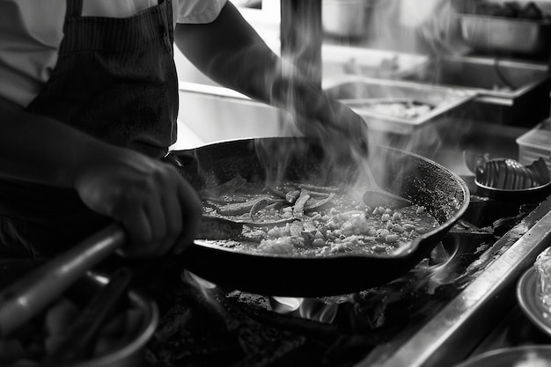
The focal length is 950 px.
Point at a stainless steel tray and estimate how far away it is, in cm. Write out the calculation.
Location: (400, 91)
Endpoints: (327, 93), (472, 99)
Apparent size = sqrt((472 - 327)^2 + (99 - 93)^2) = 145 px
Physical size ≈ 30.2 cm
Depth = focal length * physical size / apparent size = 950 * 30.2 / 145 = 197.9 cm
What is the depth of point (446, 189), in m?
1.20
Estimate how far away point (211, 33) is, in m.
1.36
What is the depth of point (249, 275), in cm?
96.5
